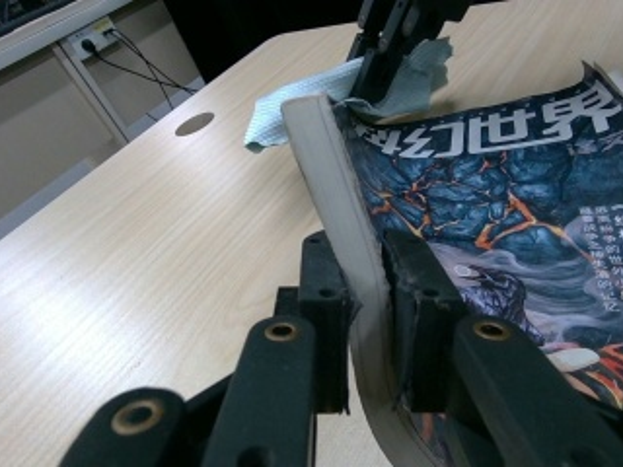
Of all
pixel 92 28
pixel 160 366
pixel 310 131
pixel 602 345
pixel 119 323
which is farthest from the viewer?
pixel 92 28

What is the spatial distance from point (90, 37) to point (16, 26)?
26.5 cm

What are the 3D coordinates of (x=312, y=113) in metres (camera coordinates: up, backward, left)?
(0.024, -0.085, 0.000)

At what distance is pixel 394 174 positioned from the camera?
0.851 ft

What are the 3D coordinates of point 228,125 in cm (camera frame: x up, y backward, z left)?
(11.6, -45.7, 8.8)

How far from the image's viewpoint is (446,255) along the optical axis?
0.20 m

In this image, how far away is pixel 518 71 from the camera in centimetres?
33.6

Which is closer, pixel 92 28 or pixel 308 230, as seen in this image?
pixel 308 230

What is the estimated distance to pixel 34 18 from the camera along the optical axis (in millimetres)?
1785

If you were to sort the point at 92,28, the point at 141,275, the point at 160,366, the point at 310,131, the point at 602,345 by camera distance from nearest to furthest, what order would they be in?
the point at 310,131
the point at 602,345
the point at 160,366
the point at 141,275
the point at 92,28

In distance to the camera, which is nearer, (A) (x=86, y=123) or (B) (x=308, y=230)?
(B) (x=308, y=230)

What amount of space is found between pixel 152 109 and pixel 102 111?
9.90 inches

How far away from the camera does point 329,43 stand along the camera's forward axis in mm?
552

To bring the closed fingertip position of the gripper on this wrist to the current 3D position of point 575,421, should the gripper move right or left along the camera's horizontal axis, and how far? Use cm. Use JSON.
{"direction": "right", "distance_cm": 1.8}

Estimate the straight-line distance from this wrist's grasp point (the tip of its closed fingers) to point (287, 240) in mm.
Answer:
165

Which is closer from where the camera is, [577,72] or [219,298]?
[219,298]

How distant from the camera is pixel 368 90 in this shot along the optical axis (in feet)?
0.91

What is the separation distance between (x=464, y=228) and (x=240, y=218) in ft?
0.55

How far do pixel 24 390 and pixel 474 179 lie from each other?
0.29 metres

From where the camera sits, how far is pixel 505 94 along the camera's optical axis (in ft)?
1.04

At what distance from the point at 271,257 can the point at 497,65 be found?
0.26m

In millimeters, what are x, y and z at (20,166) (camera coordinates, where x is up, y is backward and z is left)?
(265, -1693, 1142)

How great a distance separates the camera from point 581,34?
34.9 centimetres

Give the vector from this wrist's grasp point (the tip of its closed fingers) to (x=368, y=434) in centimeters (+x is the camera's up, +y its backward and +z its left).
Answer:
(-7.2, -5.2, -0.9)

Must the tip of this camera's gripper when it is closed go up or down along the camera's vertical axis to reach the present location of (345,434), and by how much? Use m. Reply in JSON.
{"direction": "down", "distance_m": 0.073}

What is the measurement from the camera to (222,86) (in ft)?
1.85

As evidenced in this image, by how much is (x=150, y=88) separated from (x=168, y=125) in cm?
175.2
